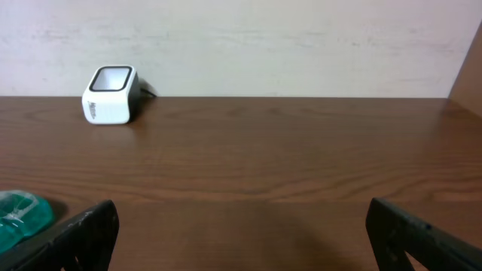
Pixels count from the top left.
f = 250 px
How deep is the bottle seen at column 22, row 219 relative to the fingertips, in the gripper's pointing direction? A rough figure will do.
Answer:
~12 centimetres
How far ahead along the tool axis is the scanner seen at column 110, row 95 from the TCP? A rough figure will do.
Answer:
~37 centimetres
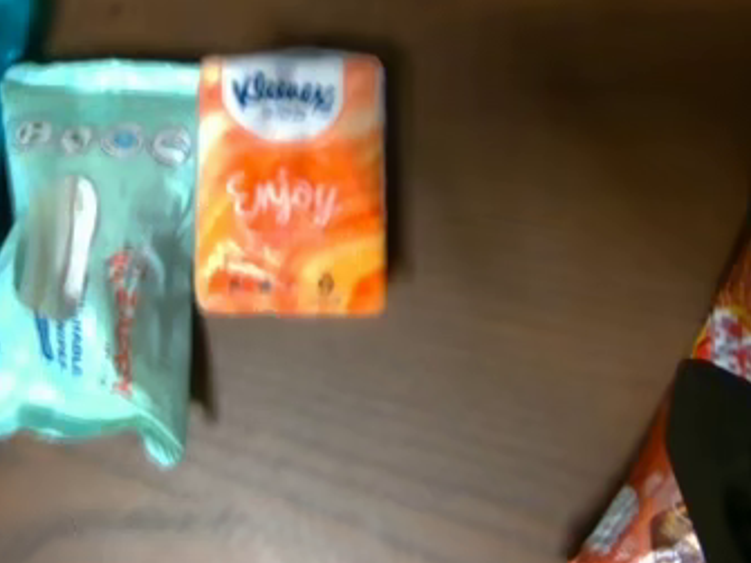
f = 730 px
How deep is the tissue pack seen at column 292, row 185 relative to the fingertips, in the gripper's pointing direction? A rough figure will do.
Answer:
~11 centimetres
